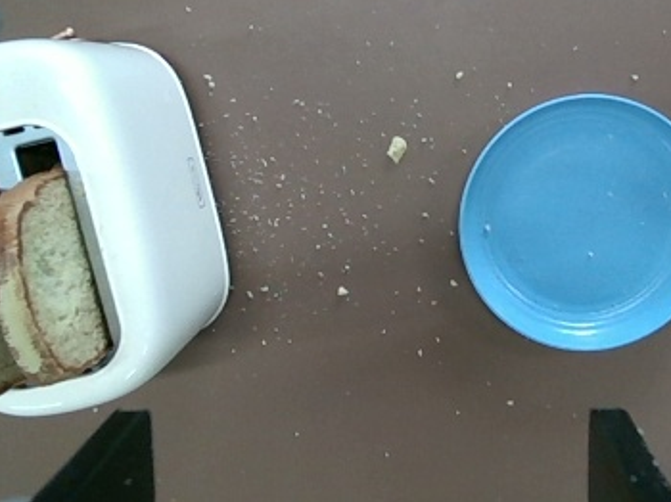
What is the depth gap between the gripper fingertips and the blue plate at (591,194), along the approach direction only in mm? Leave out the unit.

415

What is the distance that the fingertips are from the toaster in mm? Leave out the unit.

351

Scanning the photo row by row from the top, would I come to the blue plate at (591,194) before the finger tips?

yes

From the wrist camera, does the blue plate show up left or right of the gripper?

right

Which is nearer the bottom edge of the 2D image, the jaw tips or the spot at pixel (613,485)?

the spot at pixel (613,485)

